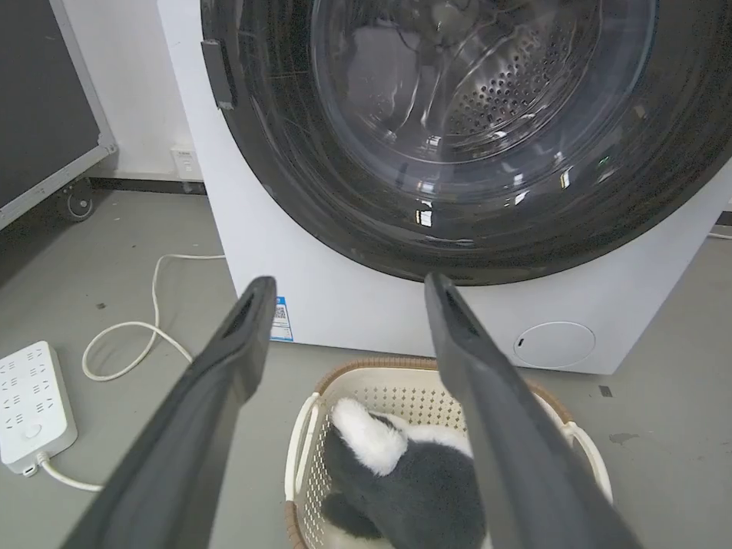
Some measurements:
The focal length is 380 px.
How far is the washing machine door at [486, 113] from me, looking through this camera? 406 millimetres
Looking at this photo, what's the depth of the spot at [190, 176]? 1091 millimetres
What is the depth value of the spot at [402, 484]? 401 millimetres
